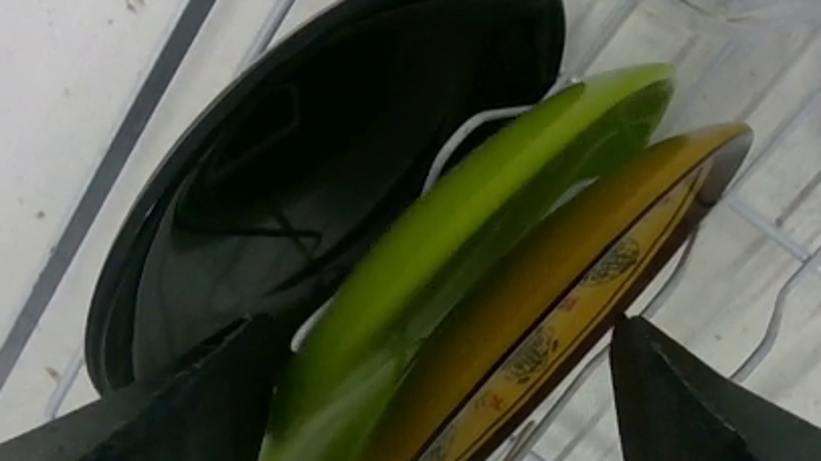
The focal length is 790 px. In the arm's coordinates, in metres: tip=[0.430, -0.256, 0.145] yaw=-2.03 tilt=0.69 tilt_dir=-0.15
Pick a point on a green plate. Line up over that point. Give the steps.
Green plate: at (338, 385)
Where the gripper would land: (436, 360)
Gap right in the picture ≈ -0.013 m
Gap up in the picture ≈ 0.000 m
Picture right, in the arm's axes = (cos(yaw), sin(yaw)) = (cos(-2.03), sin(-2.03)) = (-0.443, -0.896)
Picture up, in the arm's axes = (-sin(yaw), cos(yaw)) = (0.896, -0.443)
Move = gap right * picture right + gap up * picture up = -0.013 * (-0.443, -0.896) + 0.000 * (0.896, -0.443) = (0.006, 0.012) m
Goal = tip + move = (0.430, -0.256) + (0.006, 0.012) = (0.436, -0.244) m
Distance to move = sqrt(0.006^2 + 0.012^2) = 0.013 m
Lined up before moving (within 0.02 m)? 0.013 < 0.02, so yes
